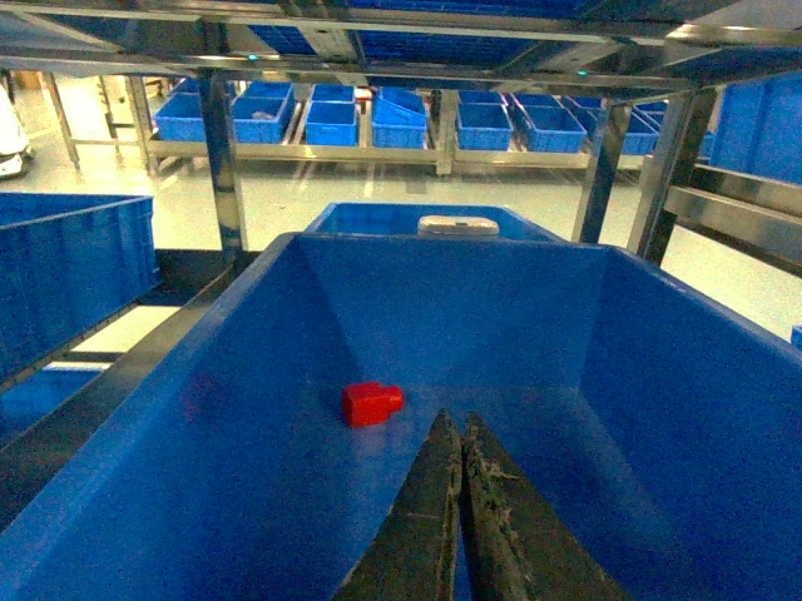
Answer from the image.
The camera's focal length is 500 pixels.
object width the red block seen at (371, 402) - 0.042 metres.
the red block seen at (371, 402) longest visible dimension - 0.063 metres.
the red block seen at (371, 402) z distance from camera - 0.487 metres.
